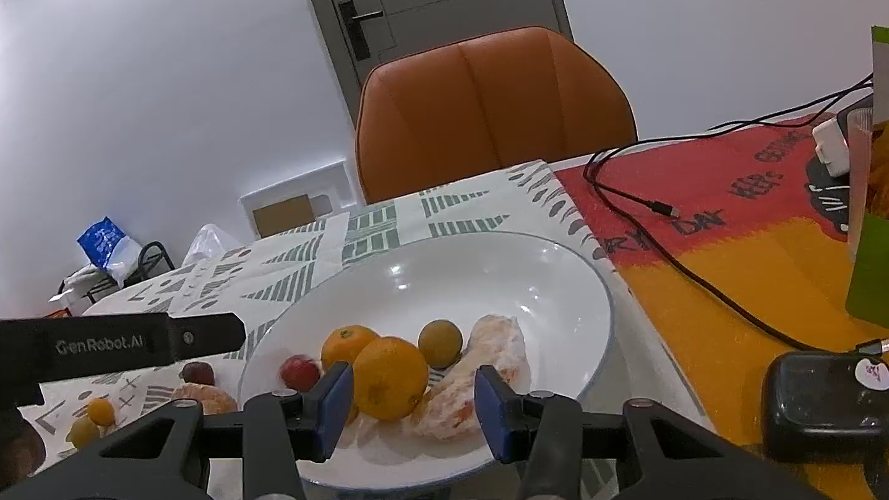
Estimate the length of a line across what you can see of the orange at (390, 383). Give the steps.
Actual size ≈ 4.2 cm
Edges: (390, 336), (390, 420)
Size in the image = 420 - 336 = 84 px
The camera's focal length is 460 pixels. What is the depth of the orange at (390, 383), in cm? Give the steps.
Depth = focal length · actual size / size in the image = 460 · 4.2 / 84 = 23.0 cm
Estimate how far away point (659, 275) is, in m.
0.28
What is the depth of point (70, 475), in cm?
5.2
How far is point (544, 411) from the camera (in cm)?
8.8
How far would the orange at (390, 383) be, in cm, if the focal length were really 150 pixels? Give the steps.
Depth = focal length · actual size / size in the image = 150 · 4.2 / 84 = 7.5 cm
